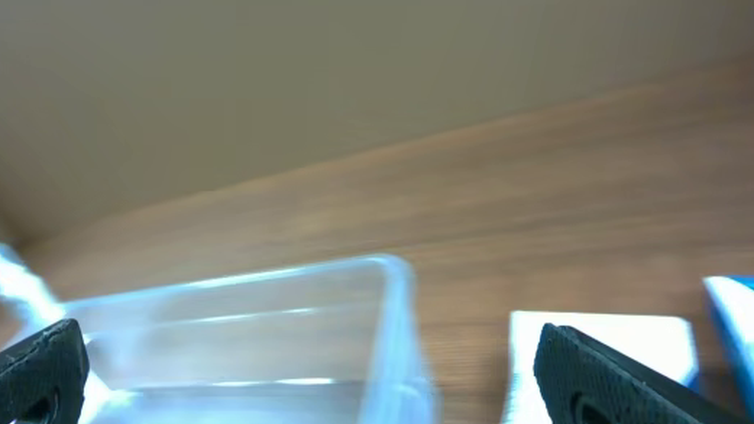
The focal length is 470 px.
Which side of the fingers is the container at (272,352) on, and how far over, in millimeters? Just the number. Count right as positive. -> -41
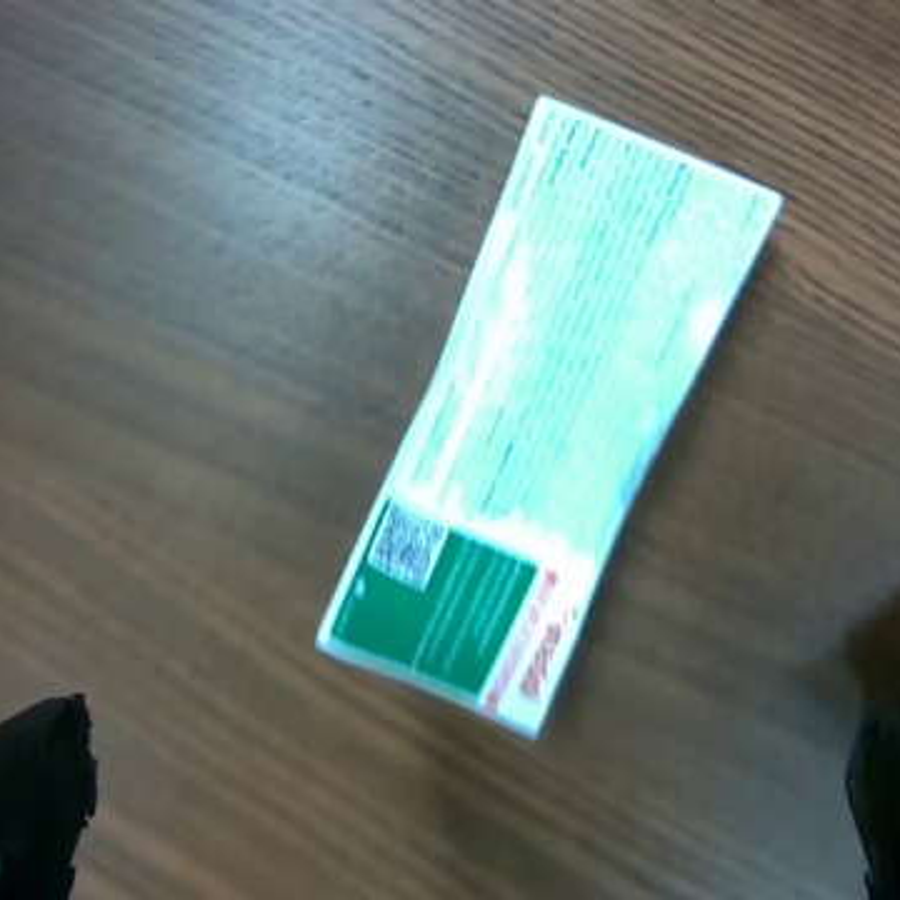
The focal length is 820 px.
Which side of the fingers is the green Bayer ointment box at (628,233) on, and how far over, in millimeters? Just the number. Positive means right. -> 30
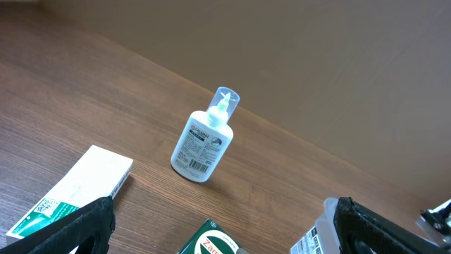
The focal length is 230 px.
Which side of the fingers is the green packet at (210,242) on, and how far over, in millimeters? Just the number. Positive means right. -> -16
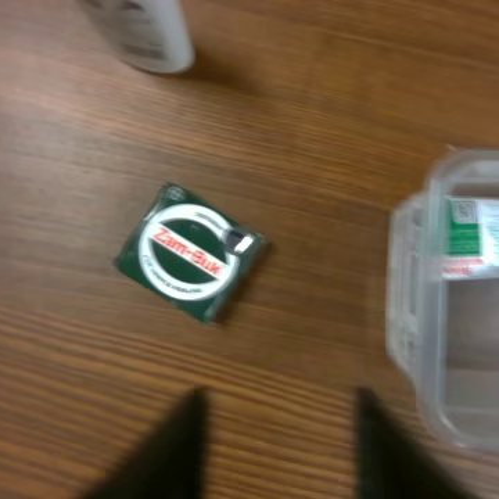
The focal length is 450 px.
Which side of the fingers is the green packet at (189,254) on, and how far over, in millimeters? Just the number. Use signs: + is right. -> -55
